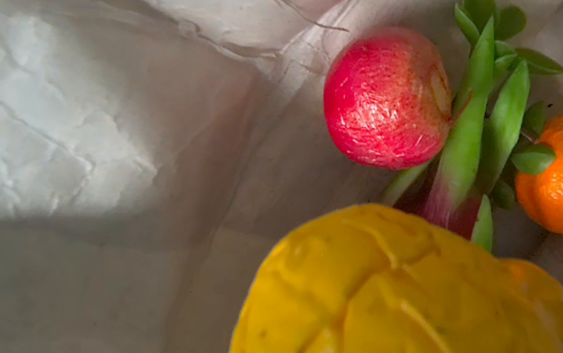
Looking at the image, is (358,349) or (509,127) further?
(509,127)

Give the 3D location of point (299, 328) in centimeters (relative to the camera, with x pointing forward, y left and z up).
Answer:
(7.1, -0.4, -2.0)

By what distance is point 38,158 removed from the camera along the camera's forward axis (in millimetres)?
162

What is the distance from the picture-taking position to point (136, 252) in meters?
0.194

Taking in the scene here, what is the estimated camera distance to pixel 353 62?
0.169 meters

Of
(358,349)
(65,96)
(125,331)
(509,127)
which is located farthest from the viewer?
(125,331)

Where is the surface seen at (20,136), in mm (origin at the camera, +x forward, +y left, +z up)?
(156, 73, 12)

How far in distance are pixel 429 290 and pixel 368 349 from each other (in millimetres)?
12

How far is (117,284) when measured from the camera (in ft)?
0.640

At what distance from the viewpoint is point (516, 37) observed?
0.220 metres

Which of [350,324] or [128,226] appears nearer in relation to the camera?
[350,324]

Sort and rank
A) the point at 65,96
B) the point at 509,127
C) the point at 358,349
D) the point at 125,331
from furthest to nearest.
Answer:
1. the point at 125,331
2. the point at 509,127
3. the point at 65,96
4. the point at 358,349

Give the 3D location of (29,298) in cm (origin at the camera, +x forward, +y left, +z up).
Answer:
(18.1, 7.9, -3.5)

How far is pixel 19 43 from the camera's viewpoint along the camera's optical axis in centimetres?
13.8

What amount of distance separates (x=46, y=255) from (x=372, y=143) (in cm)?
11.4

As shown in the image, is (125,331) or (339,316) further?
(125,331)

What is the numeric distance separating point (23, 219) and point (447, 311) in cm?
14.6

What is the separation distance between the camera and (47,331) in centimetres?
18.7

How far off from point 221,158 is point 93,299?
6.5 centimetres

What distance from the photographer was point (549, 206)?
198 millimetres

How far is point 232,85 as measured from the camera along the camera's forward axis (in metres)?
0.201

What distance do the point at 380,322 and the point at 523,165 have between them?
0.167 m

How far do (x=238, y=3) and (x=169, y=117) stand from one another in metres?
0.049
